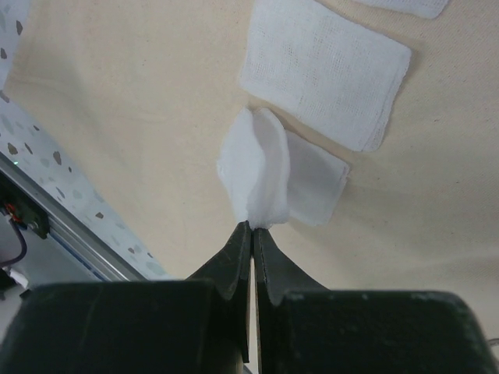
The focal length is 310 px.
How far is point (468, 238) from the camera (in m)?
0.136
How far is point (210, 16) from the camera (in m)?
0.142
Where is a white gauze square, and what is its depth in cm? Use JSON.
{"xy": [326, 69], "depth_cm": 12.7}
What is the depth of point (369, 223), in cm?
15.9
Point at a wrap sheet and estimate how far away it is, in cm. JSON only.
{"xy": [129, 81], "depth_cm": 19.2}
